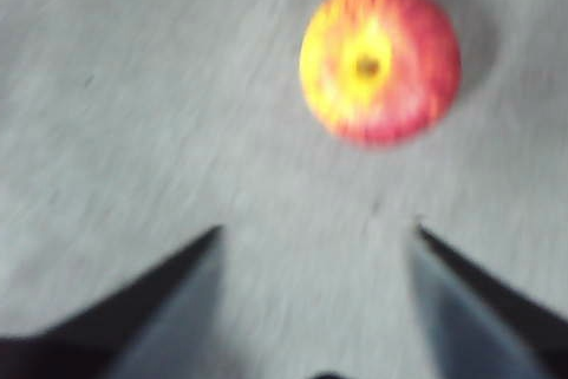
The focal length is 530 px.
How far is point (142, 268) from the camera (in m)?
0.31
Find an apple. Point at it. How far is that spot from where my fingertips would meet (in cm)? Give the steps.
Where the fingertips would meet: at (320, 238), depth: about 13.4 cm
Apple: at (380, 57), depth: about 22.5 cm
Ahead = object depth - fingertip depth = 22.5 - 13.4 = 9.1 cm
Right of the fingertips: about 2.5 cm
Down from the fingertips: about -5.9 cm
Distance = sqrt(ahead^2 + right^2 + down^2) = sqrt(9.1^2 + 2.5^2 + (-5.9)^2) = 11.1 cm
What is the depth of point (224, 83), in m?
0.31
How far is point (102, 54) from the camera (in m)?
0.33
